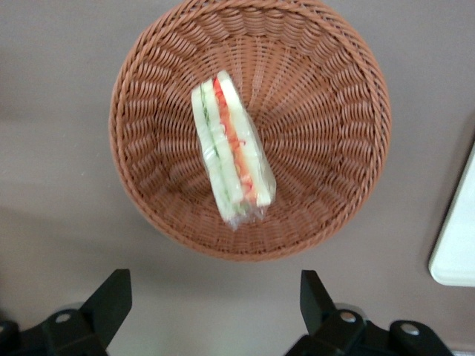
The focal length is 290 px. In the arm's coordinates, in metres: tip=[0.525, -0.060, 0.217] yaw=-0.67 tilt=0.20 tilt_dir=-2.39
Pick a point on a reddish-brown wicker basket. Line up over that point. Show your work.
Reddish-brown wicker basket: at (334, 111)
Going straight down, the gripper lands at: (227, 205)
Offset right in the image ≈ 0.116 m
Offset up in the image ≈ 0.065 m
Image right, in the arm's axes = (cos(yaw), sin(yaw)) = (cos(-0.67), sin(-0.67)) = (0.784, -0.621)
Image up, in the arm's axes = (-sin(yaw), cos(yaw)) = (0.621, 0.784)
Move = offset right × image right + offset up × image up = 0.116 × (0.784, -0.621) + 0.065 × (0.621, 0.784) = (0.131, -0.021) m
Goal = tip + move = (0.525, -0.060) + (0.131, -0.021) = (0.656, -0.081) m
Length of the move = √(0.131² + (-0.021)²) = 0.133 m
Lined up before moving (within 0.02 m)? 0.133 ≥ 0.02, so no
